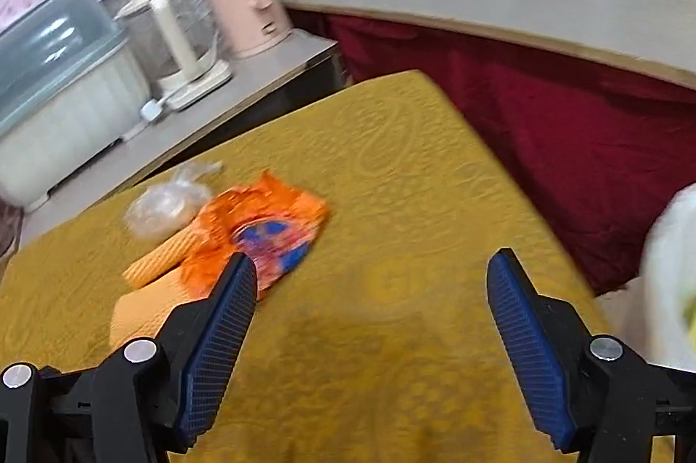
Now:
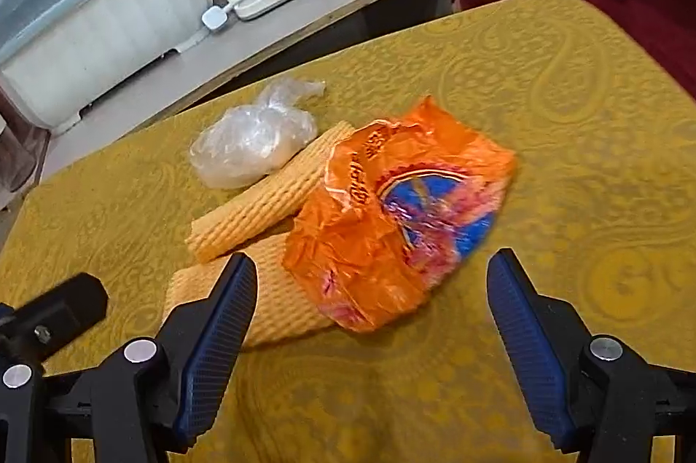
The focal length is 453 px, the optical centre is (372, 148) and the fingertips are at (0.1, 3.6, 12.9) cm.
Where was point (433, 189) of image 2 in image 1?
[271, 229]
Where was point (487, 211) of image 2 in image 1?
[305, 241]
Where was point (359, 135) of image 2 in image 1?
[221, 198]
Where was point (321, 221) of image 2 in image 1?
[195, 251]
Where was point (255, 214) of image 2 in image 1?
[166, 254]
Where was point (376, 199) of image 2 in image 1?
[229, 236]
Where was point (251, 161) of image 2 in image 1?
[165, 221]
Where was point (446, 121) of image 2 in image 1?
[278, 185]
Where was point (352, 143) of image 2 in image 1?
[216, 203]
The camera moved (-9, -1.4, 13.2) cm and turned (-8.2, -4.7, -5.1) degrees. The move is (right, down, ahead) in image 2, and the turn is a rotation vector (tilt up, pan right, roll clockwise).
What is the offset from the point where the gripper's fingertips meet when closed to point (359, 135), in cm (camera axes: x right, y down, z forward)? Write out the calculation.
Same point in image 1: (221, 198)
Lens distortion: too large to triangulate
Depth by eye ~ 24.0 cm
Right of the camera = (x - centre x) * depth / focal length = (359 - 372) * 24.0 / 453 = -0.7 cm
Down from the camera = (y - centre y) * depth / focal length = (135 - 148) * 24.0 / 453 = -0.7 cm
From the fingertips = (right, down, depth) - fingertips = (-0.7, -0.7, 24.0) - (0.1, 3.6, 12.9) = (-0.8, -4.3, 11.1) cm
If I closed now, would that point be between the fingertips? no
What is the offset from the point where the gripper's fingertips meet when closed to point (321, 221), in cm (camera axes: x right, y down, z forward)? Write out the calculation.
Same point in image 1: (195, 251)
Lens distortion: too large to triangulate
Depth by eye ~ 21.2 cm
Right of the camera = (x - centre x) * depth / focal length = (321 - 372) * 21.2 / 453 = -2.4 cm
Down from the camera = (y - centre y) * depth / focal length = (221 - 148) * 21.2 / 453 = 3.4 cm
From the fingertips = (right, down, depth) - fingertips = (-2.4, 3.4, 21.2) - (0.1, 3.6, 12.9) = (-2.5, -0.2, 8.3) cm
If I closed now, would that point be between the fingertips? no
